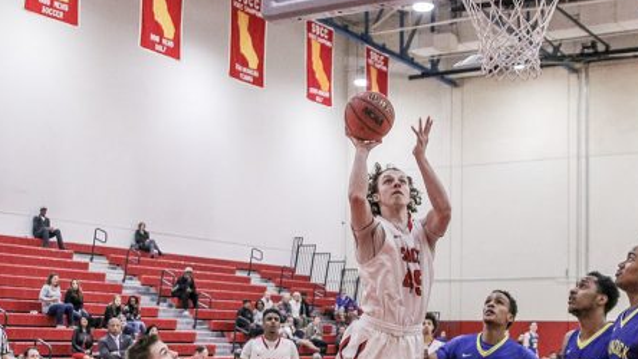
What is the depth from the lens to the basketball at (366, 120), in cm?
467.2
